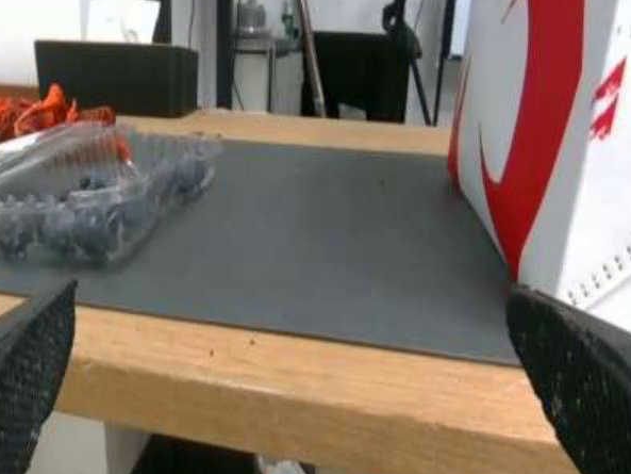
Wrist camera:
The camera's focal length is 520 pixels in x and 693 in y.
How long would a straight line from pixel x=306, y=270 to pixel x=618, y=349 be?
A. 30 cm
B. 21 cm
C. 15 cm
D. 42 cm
B

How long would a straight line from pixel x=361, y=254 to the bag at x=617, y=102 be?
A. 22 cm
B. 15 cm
B

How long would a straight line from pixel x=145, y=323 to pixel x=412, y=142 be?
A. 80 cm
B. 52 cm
B

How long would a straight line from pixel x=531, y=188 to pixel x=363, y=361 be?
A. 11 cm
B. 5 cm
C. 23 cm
A

